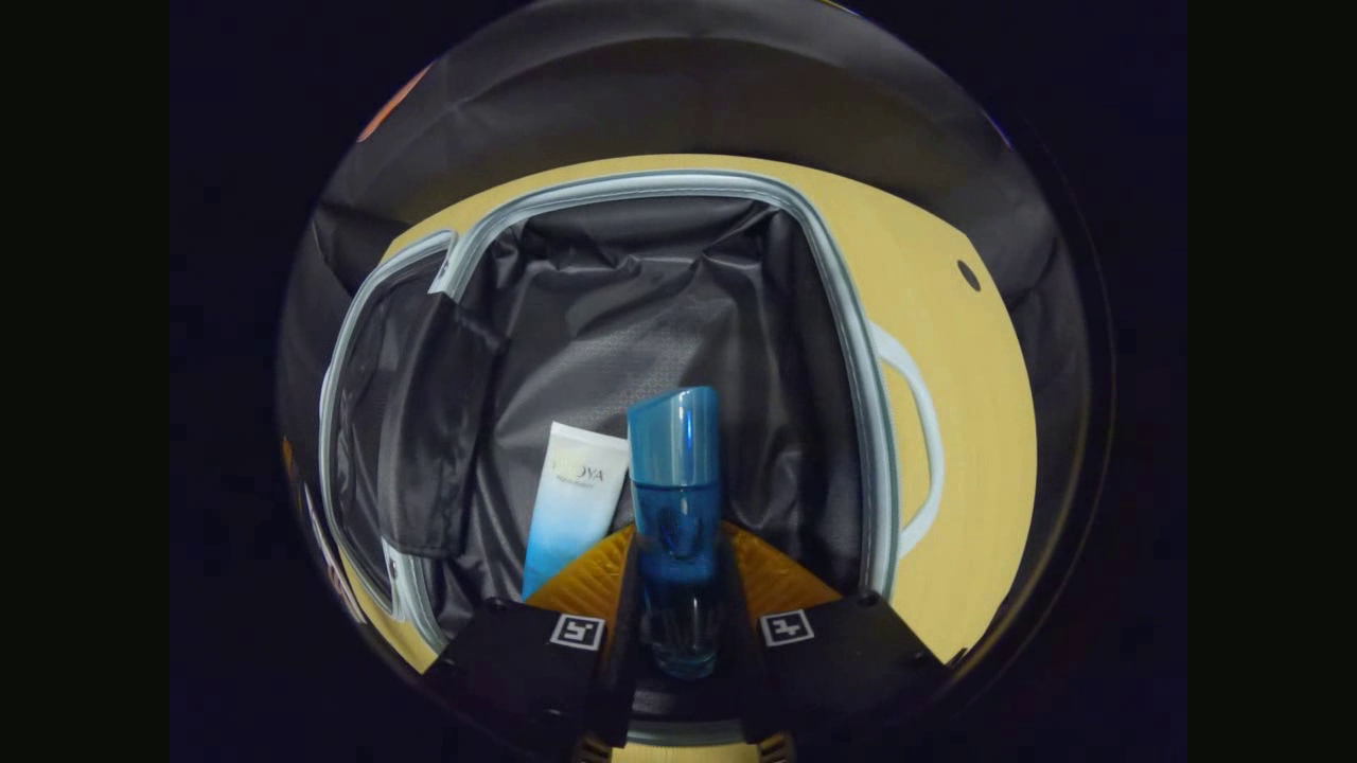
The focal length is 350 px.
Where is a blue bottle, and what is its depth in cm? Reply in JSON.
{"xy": [681, 552], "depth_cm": 10.8}
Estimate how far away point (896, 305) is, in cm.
26.5
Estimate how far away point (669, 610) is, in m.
0.11
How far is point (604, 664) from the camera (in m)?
0.06
